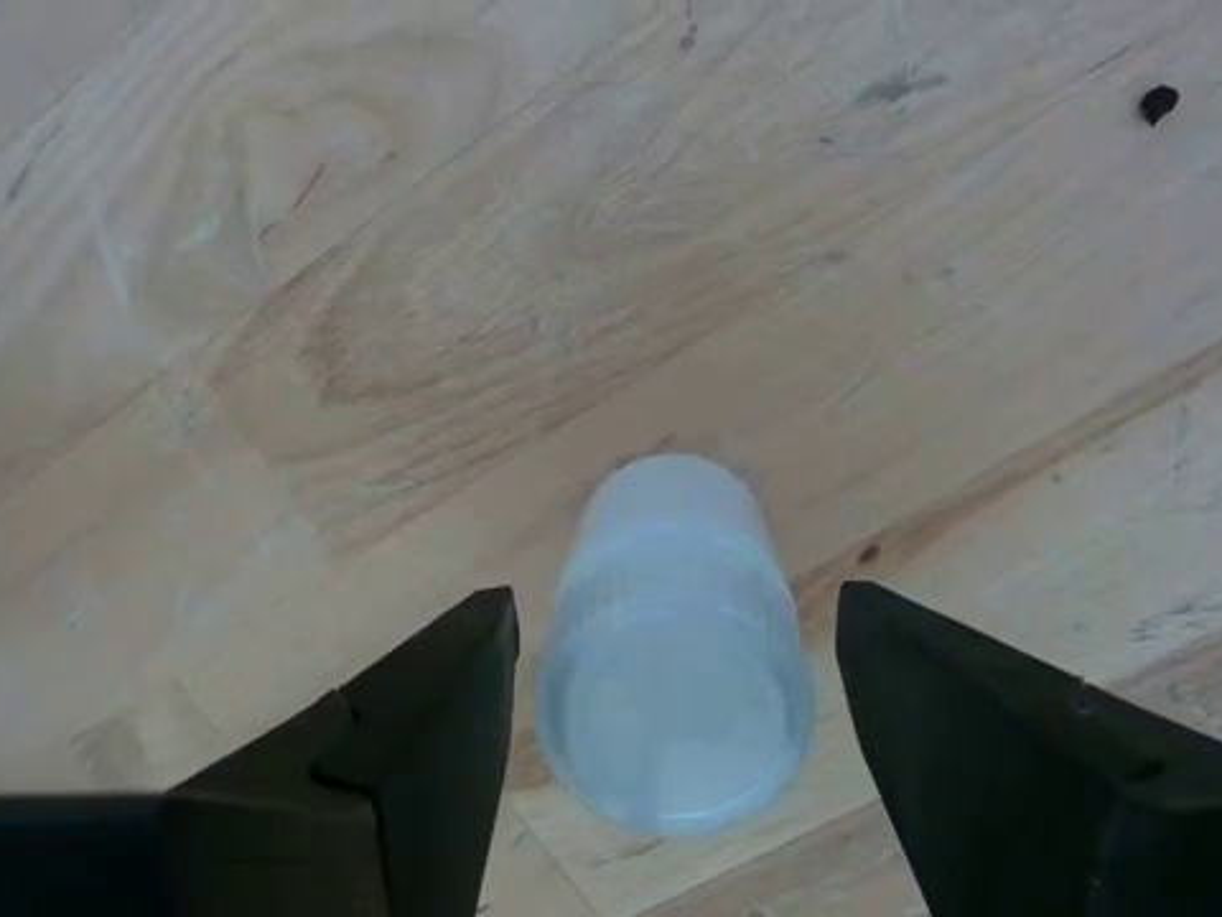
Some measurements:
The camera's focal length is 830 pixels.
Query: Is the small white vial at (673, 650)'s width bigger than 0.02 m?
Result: yes
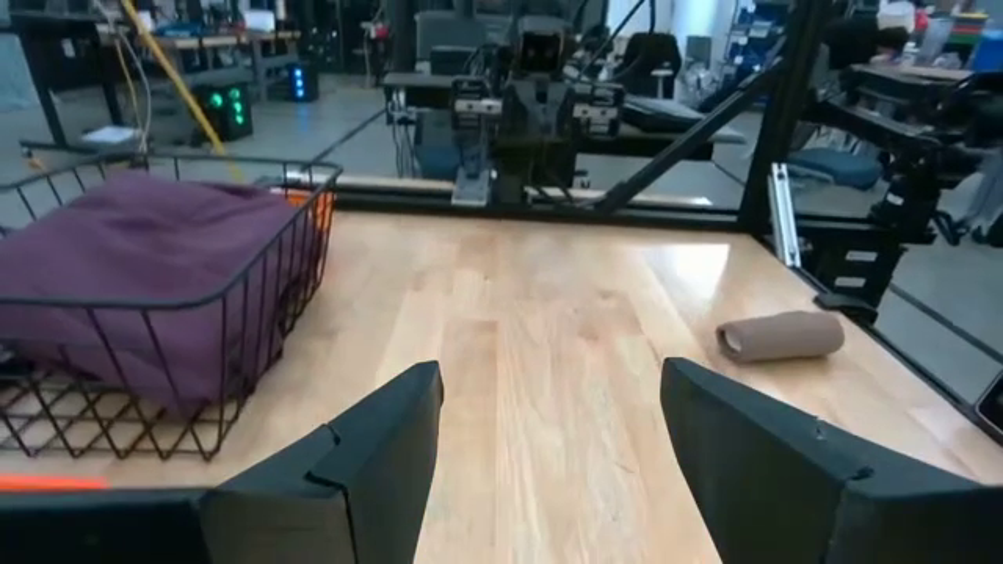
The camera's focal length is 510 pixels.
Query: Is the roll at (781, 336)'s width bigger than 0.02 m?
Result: yes
